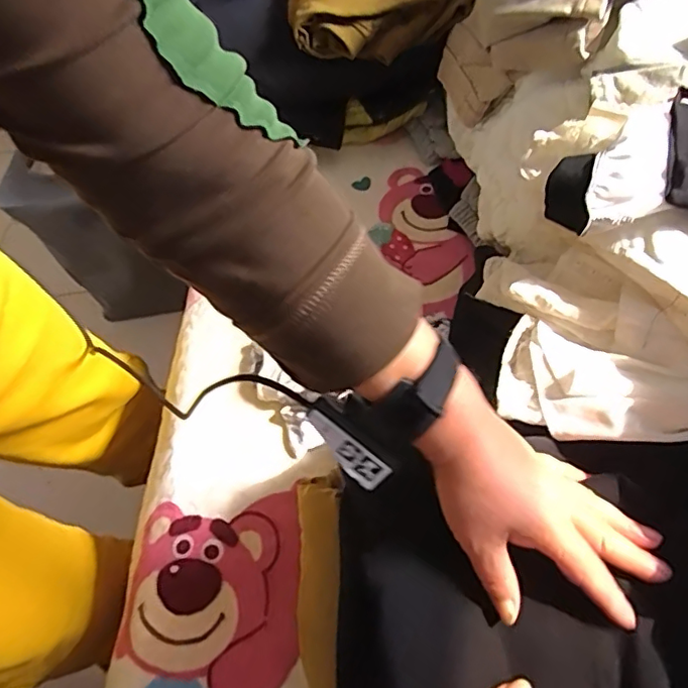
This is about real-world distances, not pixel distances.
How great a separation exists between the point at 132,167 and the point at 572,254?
1.256 feet

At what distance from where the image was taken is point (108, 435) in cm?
80.0

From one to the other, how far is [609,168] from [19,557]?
2.061 feet

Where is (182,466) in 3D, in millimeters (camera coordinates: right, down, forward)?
(-169, 125, 658)

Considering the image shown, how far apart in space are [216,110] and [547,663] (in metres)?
0.381

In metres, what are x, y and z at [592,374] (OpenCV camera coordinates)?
(0.201, 0.024, 0.440)

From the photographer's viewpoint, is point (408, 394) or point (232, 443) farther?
point (232, 443)

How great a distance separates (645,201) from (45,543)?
65.1 cm

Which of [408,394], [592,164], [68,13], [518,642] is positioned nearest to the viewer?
[68,13]

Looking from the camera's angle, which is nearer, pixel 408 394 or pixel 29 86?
pixel 29 86

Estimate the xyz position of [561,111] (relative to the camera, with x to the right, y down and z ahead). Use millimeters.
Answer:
(234, -250, 554)

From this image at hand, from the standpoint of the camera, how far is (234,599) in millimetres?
587

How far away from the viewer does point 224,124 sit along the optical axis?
26.0 centimetres

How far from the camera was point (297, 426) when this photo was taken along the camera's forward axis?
25.26 inches

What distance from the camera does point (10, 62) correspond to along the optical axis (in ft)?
0.686

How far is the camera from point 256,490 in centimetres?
63.2

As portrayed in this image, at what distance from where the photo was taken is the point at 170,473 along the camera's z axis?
65.8 cm

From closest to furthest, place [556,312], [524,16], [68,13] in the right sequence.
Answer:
[68,13]
[556,312]
[524,16]

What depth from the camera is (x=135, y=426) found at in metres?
0.861

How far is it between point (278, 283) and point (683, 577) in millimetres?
330

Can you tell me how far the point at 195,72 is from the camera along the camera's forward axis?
0.242 metres

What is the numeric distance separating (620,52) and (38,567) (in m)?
0.744

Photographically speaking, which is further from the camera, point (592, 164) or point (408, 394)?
point (592, 164)
